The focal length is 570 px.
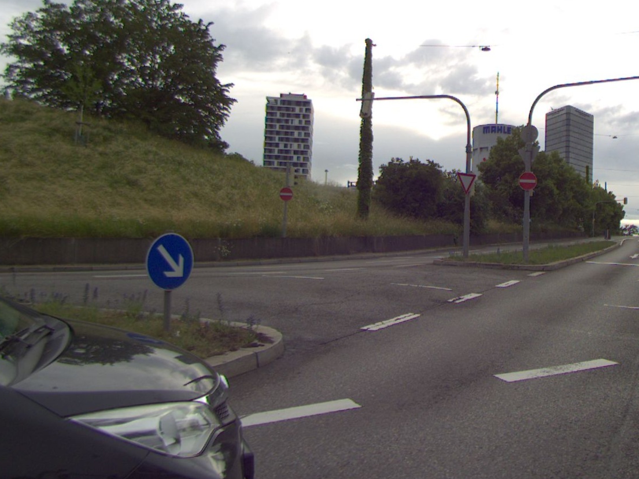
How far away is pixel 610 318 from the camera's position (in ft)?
27.5

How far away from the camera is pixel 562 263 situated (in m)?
18.2

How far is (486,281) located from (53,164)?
2083 centimetres

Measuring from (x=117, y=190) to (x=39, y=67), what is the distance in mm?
18175

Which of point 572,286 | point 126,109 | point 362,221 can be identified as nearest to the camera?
point 572,286

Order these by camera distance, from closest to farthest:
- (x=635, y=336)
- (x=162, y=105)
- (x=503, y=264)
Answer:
(x=635, y=336), (x=503, y=264), (x=162, y=105)

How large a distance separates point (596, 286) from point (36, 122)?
28.1m

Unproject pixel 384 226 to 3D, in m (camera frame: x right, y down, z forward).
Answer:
(3.65, -0.71, 31.25)

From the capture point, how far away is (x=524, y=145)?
54893 millimetres

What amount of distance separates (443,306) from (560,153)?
61435 millimetres

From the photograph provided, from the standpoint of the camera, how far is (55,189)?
23.5 metres

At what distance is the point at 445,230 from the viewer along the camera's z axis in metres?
36.8

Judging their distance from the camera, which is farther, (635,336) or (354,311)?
(354,311)

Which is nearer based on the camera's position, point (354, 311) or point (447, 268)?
point (354, 311)

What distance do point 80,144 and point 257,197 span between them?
918cm

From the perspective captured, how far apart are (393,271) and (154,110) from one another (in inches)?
1093

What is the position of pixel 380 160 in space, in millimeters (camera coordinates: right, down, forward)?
(4165, -5094, 38160)

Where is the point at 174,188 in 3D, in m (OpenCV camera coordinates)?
(-6.58, -2.34, 27.95)

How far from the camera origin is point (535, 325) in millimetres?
8062

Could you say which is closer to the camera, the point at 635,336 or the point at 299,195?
the point at 635,336

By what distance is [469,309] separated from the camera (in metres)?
9.35

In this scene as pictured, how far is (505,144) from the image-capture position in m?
55.8

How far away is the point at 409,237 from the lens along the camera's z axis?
32.4 m
